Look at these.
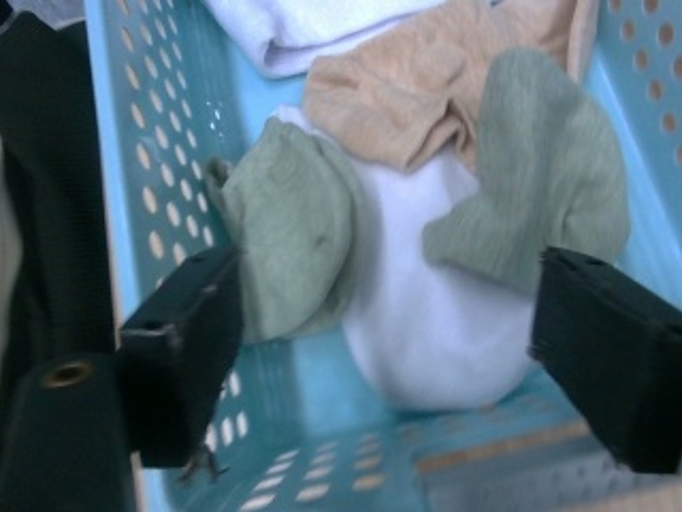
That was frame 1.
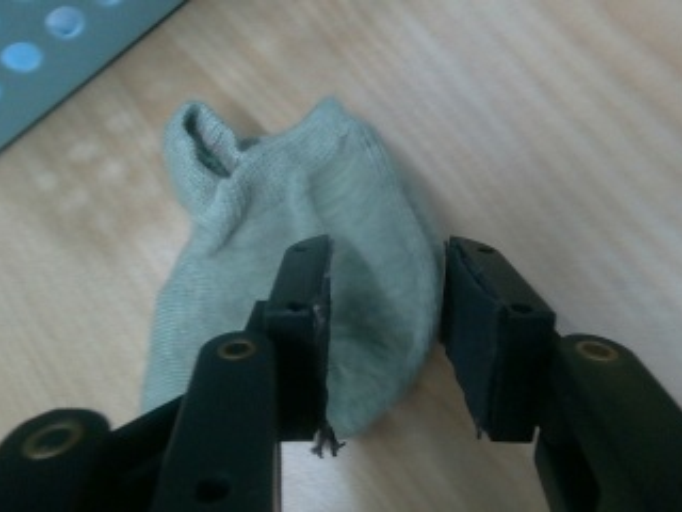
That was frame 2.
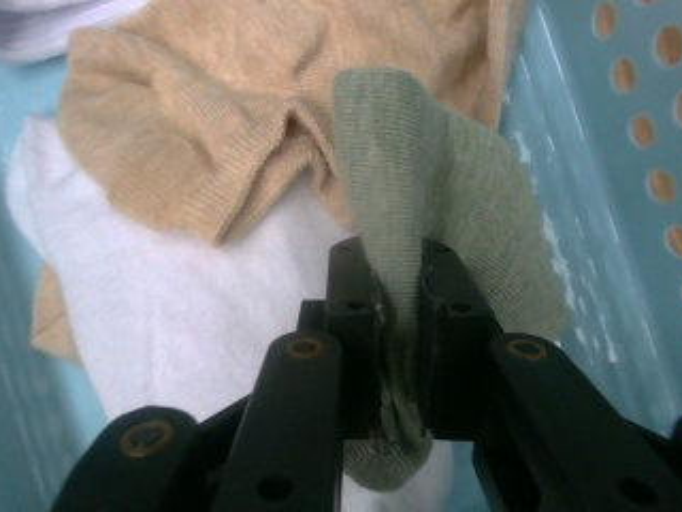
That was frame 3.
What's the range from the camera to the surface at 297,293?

4.6 inches.

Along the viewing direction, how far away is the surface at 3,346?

5.3 inches.

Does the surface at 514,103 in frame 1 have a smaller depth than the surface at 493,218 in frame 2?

No.

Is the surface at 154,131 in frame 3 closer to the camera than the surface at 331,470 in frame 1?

Yes.

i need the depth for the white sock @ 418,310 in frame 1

6.8 inches.

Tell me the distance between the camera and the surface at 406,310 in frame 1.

6.8 inches.

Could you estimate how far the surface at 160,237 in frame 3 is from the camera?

4.4 inches.

